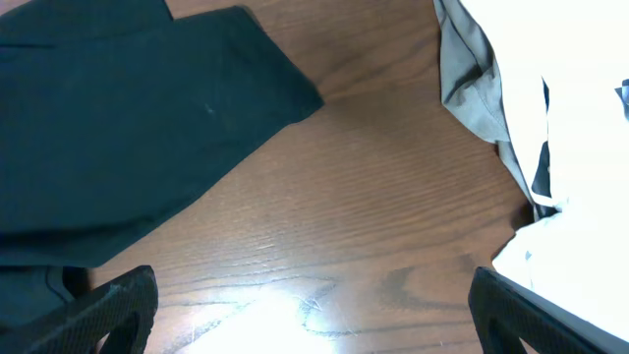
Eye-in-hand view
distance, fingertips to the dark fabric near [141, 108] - 0.31 m
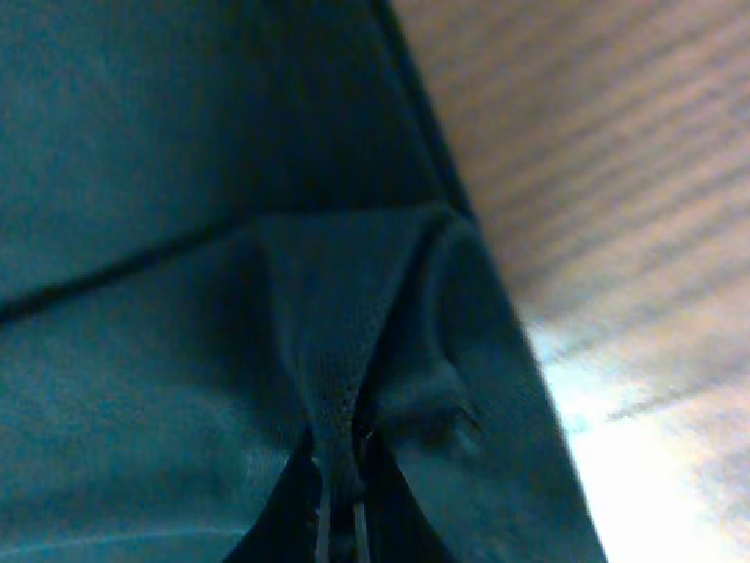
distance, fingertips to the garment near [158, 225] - 0.06 m
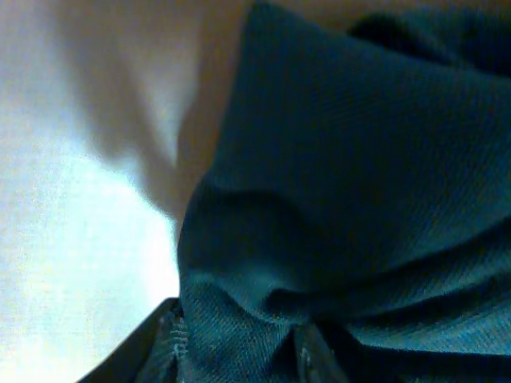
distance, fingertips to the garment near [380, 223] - 0.05 m
